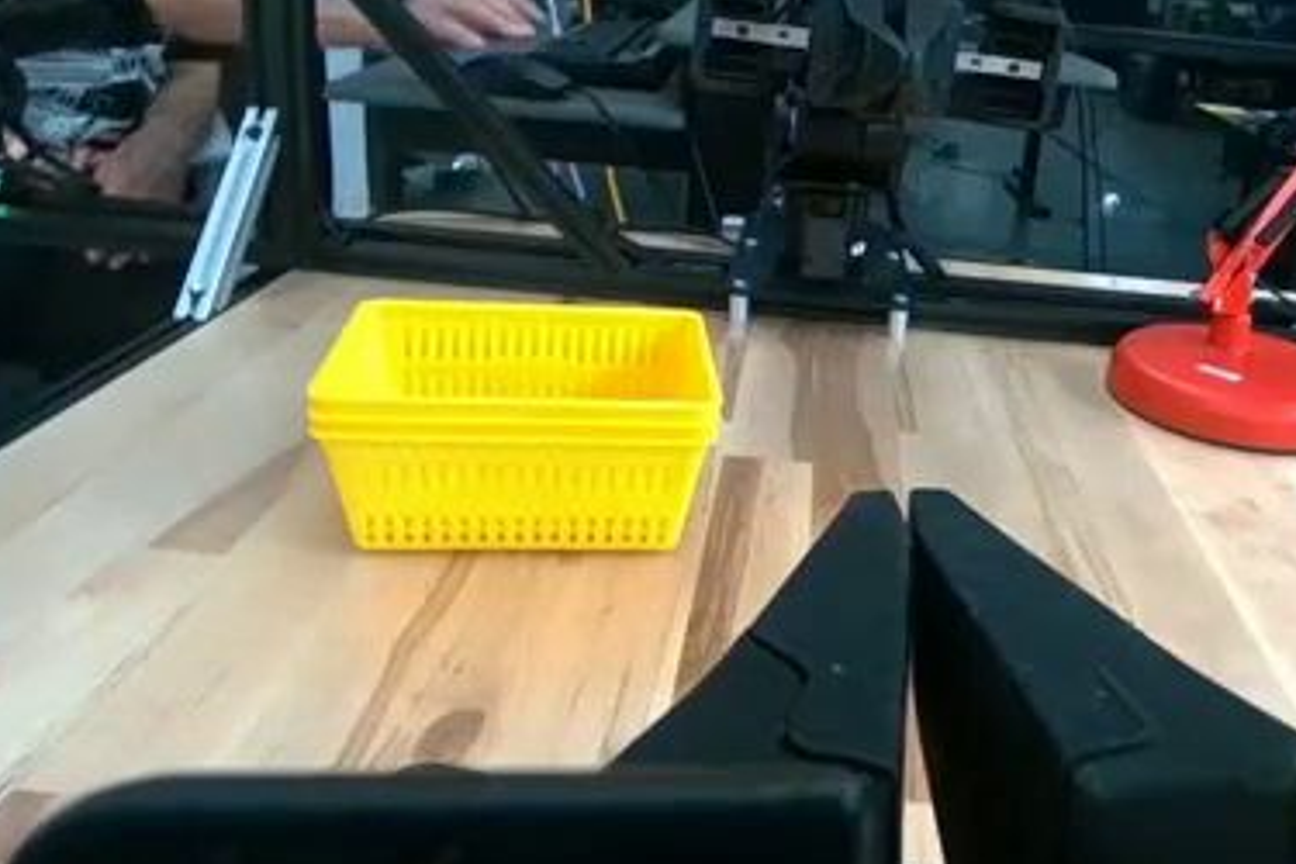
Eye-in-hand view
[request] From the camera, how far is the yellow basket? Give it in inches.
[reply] 16.4
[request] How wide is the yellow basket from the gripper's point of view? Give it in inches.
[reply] 5.9
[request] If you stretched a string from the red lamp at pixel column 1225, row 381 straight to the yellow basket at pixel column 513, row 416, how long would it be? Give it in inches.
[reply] 16.6
